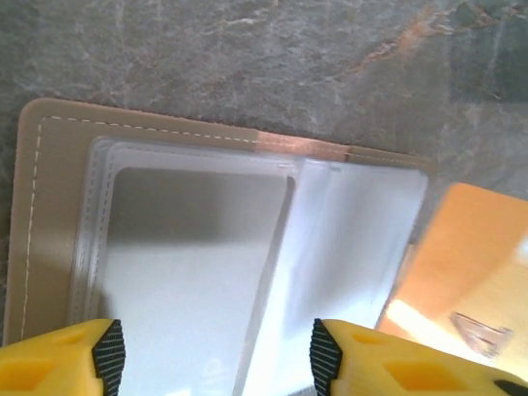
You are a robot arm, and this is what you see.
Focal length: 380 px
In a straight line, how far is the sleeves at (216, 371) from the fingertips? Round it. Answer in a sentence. The gap between the jaw tips and the sleeves at (216, 371) is about 4 centimeters.
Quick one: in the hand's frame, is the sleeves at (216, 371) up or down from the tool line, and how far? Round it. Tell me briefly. Move the gripper 3 centimeters down.
